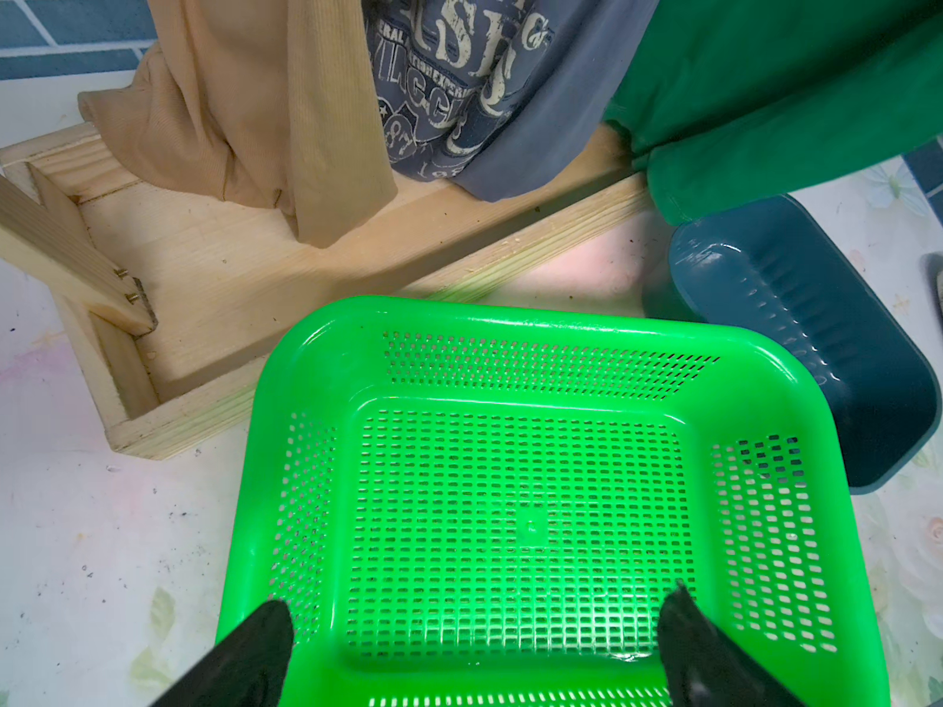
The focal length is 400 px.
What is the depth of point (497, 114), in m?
0.272
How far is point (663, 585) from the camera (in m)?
0.315
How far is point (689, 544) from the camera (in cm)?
32.7
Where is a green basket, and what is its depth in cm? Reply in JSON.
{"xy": [502, 467], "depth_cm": 32.1}
